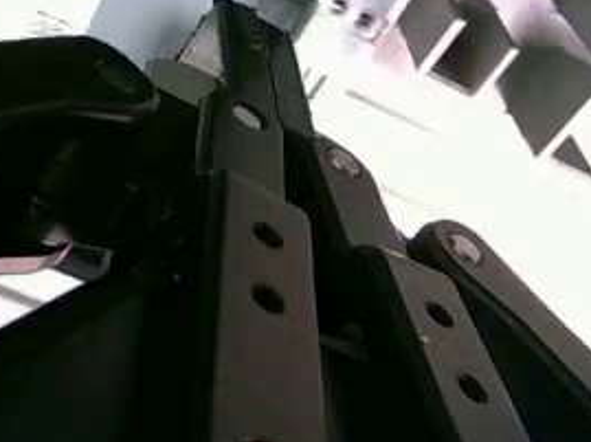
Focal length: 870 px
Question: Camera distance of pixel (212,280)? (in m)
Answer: About 0.086 m from the camera.

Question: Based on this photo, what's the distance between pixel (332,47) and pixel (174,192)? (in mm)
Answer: Estimated: 102 mm.

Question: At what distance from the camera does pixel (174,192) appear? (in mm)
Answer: I'd say 113 mm.

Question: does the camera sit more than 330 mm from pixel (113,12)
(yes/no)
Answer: no

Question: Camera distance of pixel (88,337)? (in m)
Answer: Roughly 0.082 m from the viewpoint.

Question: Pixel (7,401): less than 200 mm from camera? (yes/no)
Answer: yes

